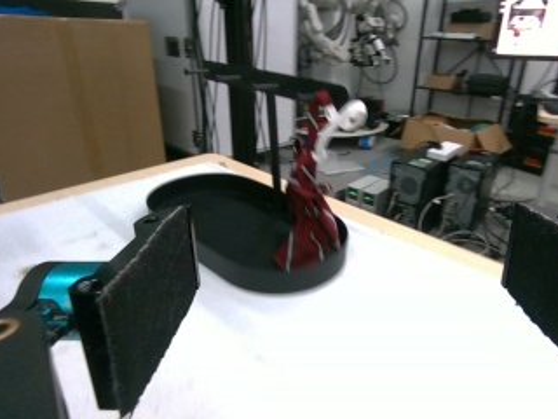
pixel 356,231 depth value: 19.3 inches
pixel 454,219 depth (from camera): 67.4 inches
pixel 319,339 z-depth: 12.7 inches
shallower of pixel 124,53 and pixel 508,51: pixel 508,51
pixel 227,215 depth from viewpoint: 20.8 inches
pixel 204,240 depth: 18.6 inches
